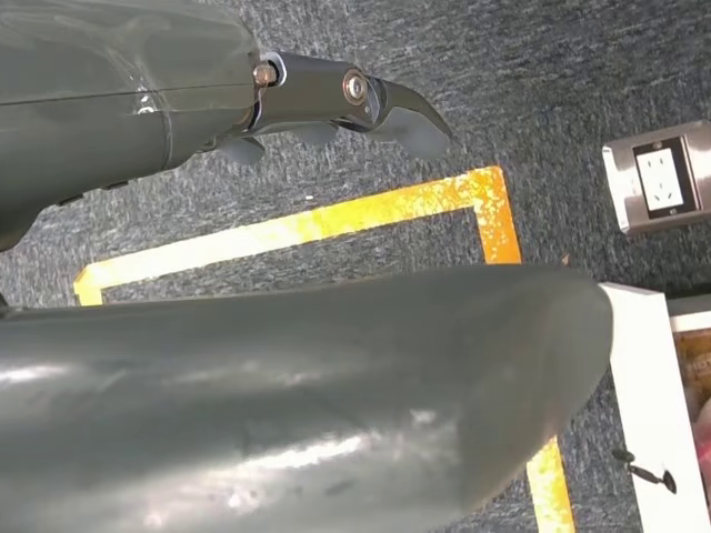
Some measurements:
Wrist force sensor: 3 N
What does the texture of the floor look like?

It has a speckled, streaky texture in shades of grey.

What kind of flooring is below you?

Dark grey carpet

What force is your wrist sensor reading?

3 N

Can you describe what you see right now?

I see my grey robotic hand over a grey carpet marked with yellow-orange tape, with a metal power outlet and part of a white box-like object at the right.

I need the actual distance from the yellow floor marking at 320,227 to the spot at pixel 148,242, not the on-screen one. Give it in millimeters.

270

need distance the spot at pixel 48,228 to the spot at pixel 530,213
Give it in millimeters.

725

